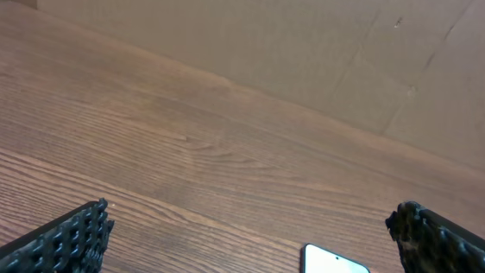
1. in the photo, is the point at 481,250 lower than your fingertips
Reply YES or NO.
YES
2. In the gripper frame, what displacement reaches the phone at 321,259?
right 8.5 centimetres; down 19.4 centimetres; forward 13.1 centimetres
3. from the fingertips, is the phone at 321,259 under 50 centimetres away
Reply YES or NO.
YES
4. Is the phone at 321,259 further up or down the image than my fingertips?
down
